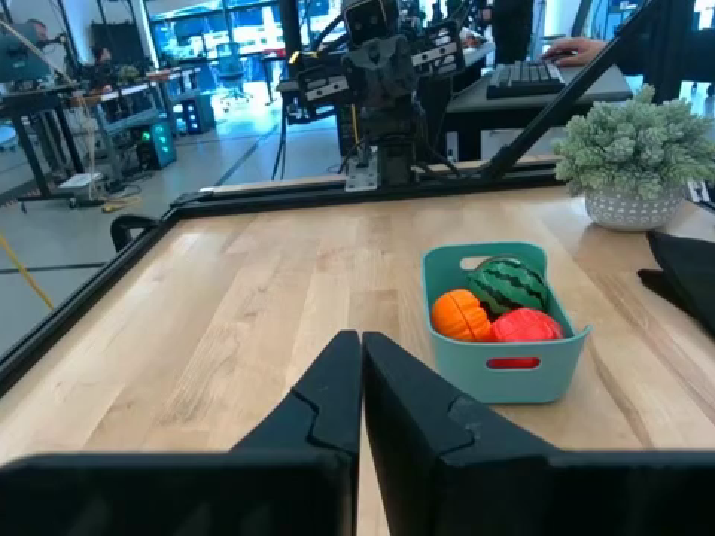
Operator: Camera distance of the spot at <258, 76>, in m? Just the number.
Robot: 4.933
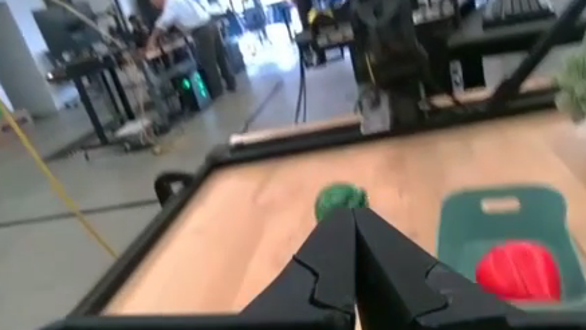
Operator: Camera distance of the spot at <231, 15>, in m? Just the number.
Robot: 5.011
